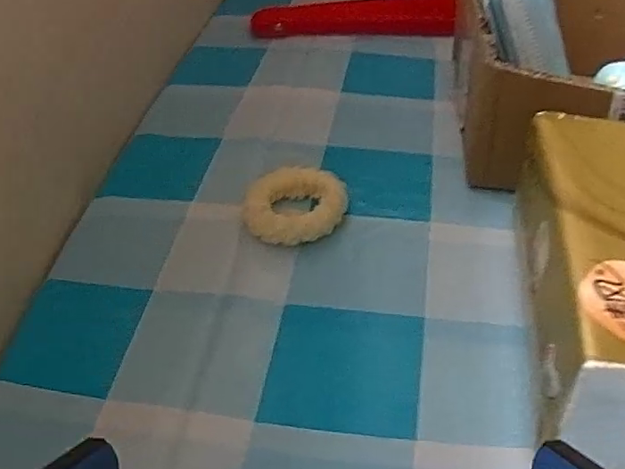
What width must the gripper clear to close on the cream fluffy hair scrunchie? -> 4.5 centimeters
